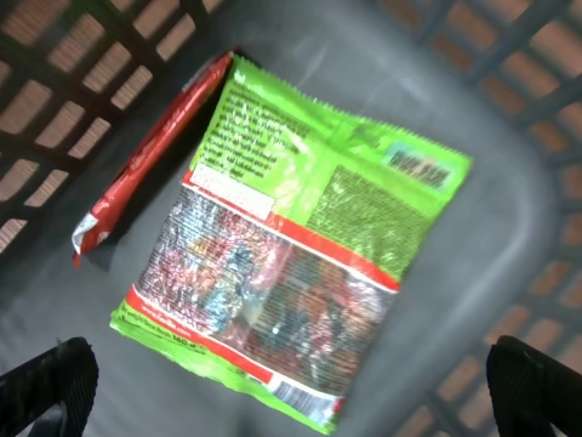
From the end effector fingertips to the red wrapper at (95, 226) it is 6.4 inches.
